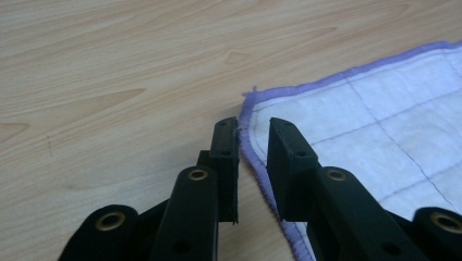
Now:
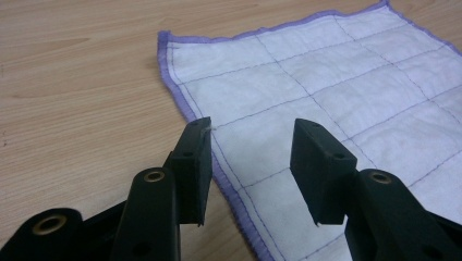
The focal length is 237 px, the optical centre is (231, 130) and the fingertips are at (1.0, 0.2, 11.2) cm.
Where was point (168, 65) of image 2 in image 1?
[249, 132]
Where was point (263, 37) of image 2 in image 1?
[356, 82]
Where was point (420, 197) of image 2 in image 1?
out of view
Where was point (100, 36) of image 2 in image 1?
[157, 84]
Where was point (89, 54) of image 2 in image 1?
[149, 115]
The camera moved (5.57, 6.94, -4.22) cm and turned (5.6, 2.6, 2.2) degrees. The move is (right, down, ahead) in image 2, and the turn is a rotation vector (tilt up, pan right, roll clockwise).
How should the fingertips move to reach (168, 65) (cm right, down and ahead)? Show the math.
In image 1: (249, 132)
Lens distortion: small
With the camera's turn undone = (249, 132) rotated by (-5.6, -2.6, -2.2) degrees = (239, 155)
Shift in y = 155 - 65 = 90 px
Pixels from centre = 155 - 130 = 25 px
Depth = (focal length × move down - pixels from centre × move ahead) / shift = (237 × 6.94 - 25 × (-4.22)) / 90 = (1644.78 - (-105.5)) / 90 = 1750.28 / 90 = 19.4 cm
Right of the camera = (x - centre x) × depth / focal length = (168 - 231) × 19.4 / 237 = -5.2 cm
Down from the camera = (y - centre y) × depth / focal length = (65 - 130) × 19.4 / 237 = -5.3 cm
From the fingertips = (right, down, depth) - fingertips = (-5.2, -5.3, 19.4) - (1.0, 0.2, 11.2) = (-6.2, -5.5, 8.2) cm
Would closing now pinch that exact spot? no
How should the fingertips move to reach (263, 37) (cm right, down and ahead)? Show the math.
In image 1: (356, 82)
Lens distortion: small
With the camera's turn undone = (356, 82) rotated by (-5.6, -2.6, -2.2) degrees = (339, 102)
Shift in x = 339 - 263 = 76 px
Pixels from centre = 339 - 231 = 108 px
Depth = (focal length × move right - pixels from centre × move ahead) / shift = (237 × 5.57 - 108 × (-4.22)) / 76 = (1320.09 - (-455.76)) / 76 = 1775.85 / 76 = 23.4 cm
Right of the camera = (x - centre x) × depth / focal length = (263 - 231) × 23.4 / 237 = 3.2 cm
Down from the camera = (y - centre y) × depth / focal length = (37 - 130) × 23.4 / 237 = -9.2 cm
From the fingertips = (right, down, depth) - fingertips = (3.2, -9.2, 23.4) - (1.0, 0.2, 11.2) = (2.2, -9.4, 12.2) cm
Would closing now pinch that exact spot? no
